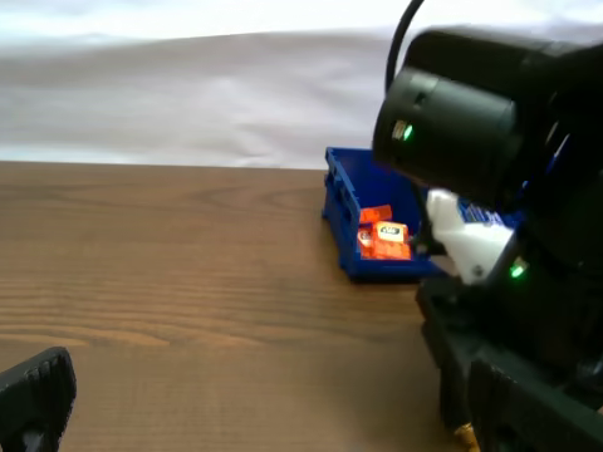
What distance lies between the orange box at 391,249 and the tips of the gripper, in millimeters? Digits only.
331

